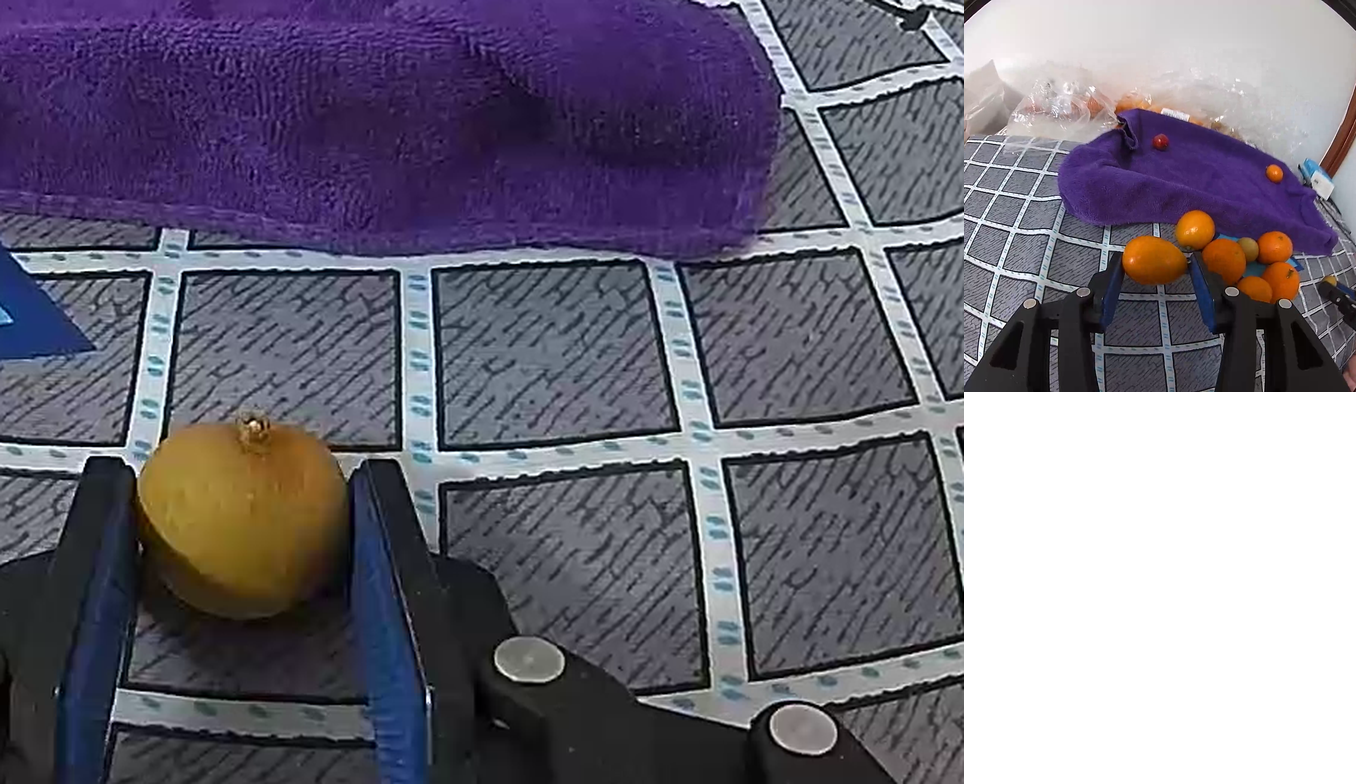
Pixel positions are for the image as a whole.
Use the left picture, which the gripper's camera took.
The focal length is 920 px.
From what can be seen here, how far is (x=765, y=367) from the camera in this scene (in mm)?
146

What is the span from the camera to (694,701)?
11.8 centimetres

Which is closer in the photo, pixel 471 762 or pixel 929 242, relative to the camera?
pixel 471 762

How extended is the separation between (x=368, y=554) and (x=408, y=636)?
0.02 m

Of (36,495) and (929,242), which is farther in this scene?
(929,242)

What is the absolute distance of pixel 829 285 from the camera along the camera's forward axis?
15.5cm

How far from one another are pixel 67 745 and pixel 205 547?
0.04m

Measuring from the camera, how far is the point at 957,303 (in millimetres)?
153

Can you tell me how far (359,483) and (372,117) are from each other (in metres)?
0.06

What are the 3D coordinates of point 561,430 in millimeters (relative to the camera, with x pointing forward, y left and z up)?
(139, -12, -6)

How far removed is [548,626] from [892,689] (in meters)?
0.05

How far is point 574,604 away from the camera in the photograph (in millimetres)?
124

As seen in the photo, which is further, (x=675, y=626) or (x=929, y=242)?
(x=929, y=242)

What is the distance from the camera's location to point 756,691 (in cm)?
11.8

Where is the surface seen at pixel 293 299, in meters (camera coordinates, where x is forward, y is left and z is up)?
(0.150, 0.031, 0.015)

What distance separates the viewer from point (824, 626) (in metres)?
0.12

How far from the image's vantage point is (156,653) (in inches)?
4.51
